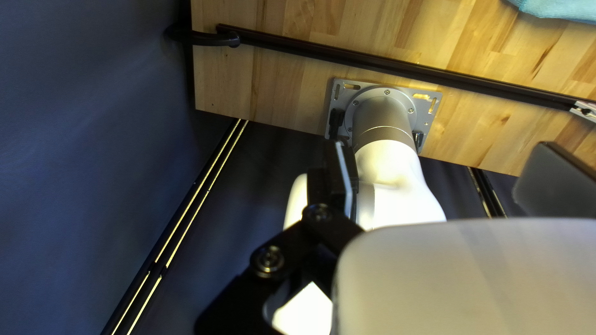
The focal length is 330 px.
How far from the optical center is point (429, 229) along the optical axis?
7.6cm

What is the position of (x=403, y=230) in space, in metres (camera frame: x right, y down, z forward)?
(0.025, 0.017, 0.076)

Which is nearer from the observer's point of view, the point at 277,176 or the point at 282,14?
the point at 282,14

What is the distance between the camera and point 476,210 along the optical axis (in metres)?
0.991

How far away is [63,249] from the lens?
398mm

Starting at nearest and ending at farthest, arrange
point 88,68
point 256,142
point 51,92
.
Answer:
1. point 51,92
2. point 88,68
3. point 256,142

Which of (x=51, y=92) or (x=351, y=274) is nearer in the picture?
(x=351, y=274)

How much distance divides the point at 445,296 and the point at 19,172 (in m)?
0.390

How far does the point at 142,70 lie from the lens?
19.26 inches

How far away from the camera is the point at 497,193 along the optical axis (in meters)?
1.032

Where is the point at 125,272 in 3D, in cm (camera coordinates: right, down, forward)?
(-29.0, 19.5, 55.9)

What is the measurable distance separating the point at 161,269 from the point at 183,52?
419 mm

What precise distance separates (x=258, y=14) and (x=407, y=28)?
0.235m

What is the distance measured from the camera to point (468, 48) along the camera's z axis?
509 millimetres

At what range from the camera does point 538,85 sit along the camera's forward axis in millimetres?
526

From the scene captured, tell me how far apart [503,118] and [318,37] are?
1.147ft

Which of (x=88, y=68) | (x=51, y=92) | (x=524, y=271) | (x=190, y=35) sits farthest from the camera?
(x=190, y=35)

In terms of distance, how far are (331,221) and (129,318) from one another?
1.996ft

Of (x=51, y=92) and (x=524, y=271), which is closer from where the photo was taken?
(x=524, y=271)

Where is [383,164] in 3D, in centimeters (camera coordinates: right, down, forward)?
(11.0, 0.7, 40.8)

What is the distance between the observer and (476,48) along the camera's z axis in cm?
50.7

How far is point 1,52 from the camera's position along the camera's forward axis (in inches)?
10.93

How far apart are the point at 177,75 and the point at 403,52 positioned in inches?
15.59
